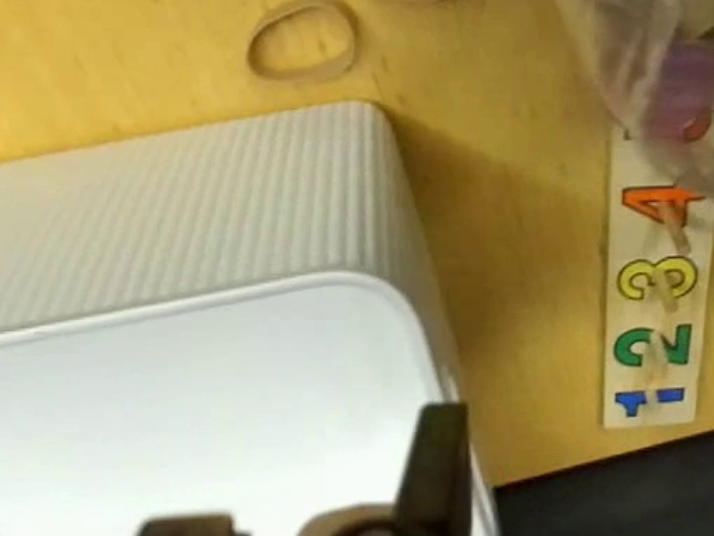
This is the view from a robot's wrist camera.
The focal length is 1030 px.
<question>how far away is point [236, 223] from the camera in this shot
In inches, please. Just the number.</question>
<answer>15.7</answer>
<question>Looking at this photo, what's the depth of the number strip near [655, 302]? In inches, please. Just the number.</question>
<answer>20.5</answer>
<question>What is the distance between point [236, 223] and the number strip near [655, 302], measured point to point? In inches, please. Just the number.</question>
<answer>9.2</answer>
<question>What's the distance to point [620, 159] from the camera position? In inches, please. Just the number.</question>
<answer>18.8</answer>
